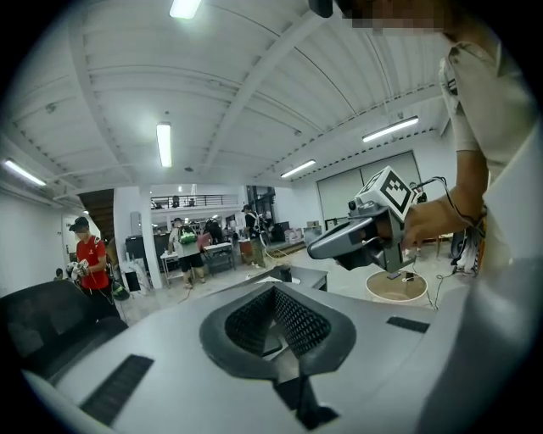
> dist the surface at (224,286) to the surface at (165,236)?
around 2.10 metres
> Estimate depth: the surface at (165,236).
around 2.85 metres
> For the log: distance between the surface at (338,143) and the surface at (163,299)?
around 5.33 metres
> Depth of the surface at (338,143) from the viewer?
around 2.78 metres
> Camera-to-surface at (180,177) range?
around 3.02 metres
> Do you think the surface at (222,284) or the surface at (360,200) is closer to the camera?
the surface at (360,200)
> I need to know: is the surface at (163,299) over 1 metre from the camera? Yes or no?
yes
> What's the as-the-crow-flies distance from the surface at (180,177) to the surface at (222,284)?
around 3.01 metres
